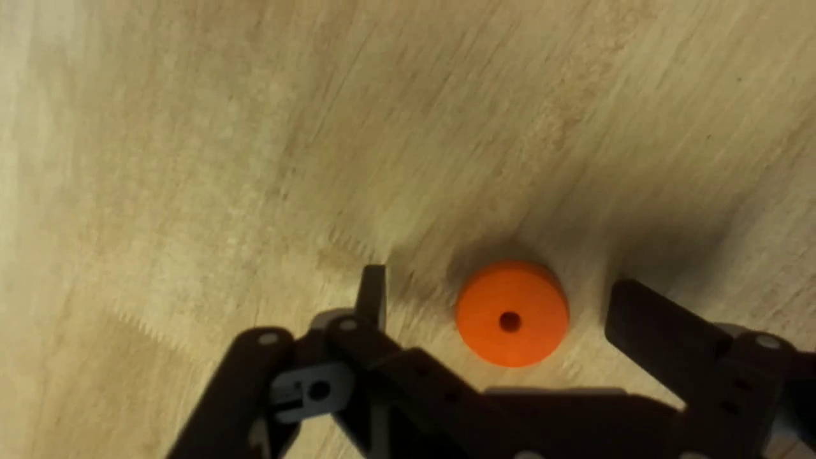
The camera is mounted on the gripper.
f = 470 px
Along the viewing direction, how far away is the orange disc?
Approx. 151 mm
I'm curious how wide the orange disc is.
Approx. 37 mm
